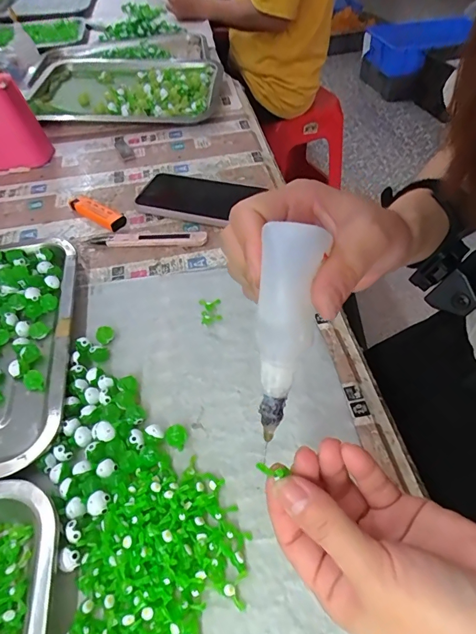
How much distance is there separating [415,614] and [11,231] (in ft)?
1.751

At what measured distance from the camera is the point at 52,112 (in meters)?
0.650

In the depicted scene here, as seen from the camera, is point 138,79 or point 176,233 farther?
point 138,79

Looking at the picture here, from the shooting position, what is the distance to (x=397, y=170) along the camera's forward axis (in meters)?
2.055

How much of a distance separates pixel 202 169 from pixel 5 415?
0.385 m

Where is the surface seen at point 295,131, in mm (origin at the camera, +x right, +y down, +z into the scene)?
(182, -585, 1299)

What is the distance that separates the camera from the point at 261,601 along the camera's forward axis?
0.243 metres

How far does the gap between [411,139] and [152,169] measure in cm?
216.8

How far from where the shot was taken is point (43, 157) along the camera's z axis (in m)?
0.759

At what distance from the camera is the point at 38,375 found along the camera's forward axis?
351mm

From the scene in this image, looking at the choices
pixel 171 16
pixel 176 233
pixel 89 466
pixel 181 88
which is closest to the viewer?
pixel 89 466

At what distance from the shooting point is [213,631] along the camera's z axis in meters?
0.236

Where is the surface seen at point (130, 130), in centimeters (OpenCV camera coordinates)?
(-16.7, -28.8, 63.4)

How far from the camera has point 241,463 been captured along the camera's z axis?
11.75 inches

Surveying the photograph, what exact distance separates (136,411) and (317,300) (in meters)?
0.199

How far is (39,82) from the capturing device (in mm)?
727

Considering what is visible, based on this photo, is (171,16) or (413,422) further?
(171,16)

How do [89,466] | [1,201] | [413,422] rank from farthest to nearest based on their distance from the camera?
1. [1,201]
2. [413,422]
3. [89,466]

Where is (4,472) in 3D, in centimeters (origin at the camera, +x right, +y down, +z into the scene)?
(-16.3, 10.9, 28.8)

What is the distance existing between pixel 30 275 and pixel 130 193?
0.590 ft

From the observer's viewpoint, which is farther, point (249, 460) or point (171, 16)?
point (171, 16)

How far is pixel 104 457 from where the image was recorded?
296mm

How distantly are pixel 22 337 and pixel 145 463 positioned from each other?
0.174 m
